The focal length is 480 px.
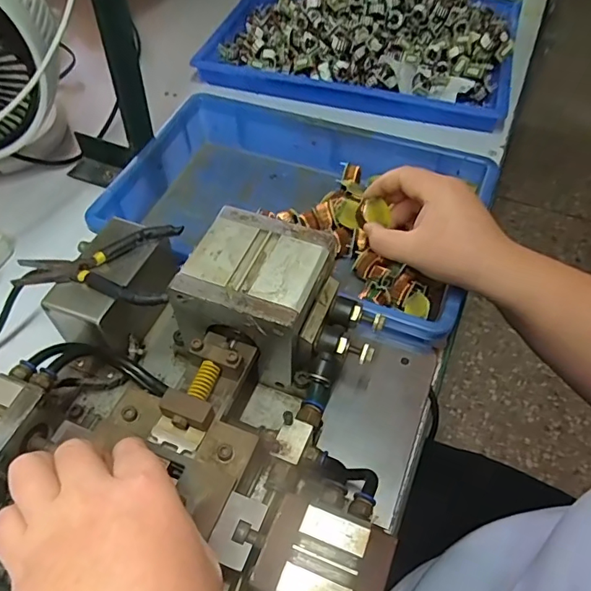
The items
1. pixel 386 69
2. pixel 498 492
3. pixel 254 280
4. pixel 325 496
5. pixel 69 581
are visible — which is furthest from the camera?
pixel 386 69

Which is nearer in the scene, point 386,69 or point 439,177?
point 439,177

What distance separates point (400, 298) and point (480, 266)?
0.307 ft

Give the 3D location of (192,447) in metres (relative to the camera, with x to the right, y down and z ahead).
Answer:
(-0.067, 0.100, 0.299)

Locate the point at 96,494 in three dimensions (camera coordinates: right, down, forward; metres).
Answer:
(-0.090, 0.090, 0.203)

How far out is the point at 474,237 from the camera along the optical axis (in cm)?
40.6

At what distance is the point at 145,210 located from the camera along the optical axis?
56.8 cm

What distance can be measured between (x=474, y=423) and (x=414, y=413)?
89.6cm

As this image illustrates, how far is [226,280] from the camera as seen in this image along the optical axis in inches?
13.39

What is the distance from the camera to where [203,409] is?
0.303 m

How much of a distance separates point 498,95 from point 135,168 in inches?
18.60

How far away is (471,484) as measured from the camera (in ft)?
1.740

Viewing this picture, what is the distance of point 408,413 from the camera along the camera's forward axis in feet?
1.255

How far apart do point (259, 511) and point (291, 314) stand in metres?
0.127

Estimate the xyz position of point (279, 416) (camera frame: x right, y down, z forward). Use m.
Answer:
(-0.014, 0.100, 0.376)

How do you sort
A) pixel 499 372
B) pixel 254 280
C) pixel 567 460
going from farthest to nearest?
pixel 499 372 → pixel 567 460 → pixel 254 280

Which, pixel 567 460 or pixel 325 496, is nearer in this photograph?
pixel 325 496

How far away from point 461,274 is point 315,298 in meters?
0.127

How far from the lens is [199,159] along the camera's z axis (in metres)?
0.649

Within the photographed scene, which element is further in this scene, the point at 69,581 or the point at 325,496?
the point at 325,496

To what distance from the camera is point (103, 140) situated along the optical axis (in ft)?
1.996

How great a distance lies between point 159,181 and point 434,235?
0.337m

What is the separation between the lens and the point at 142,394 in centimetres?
32.2
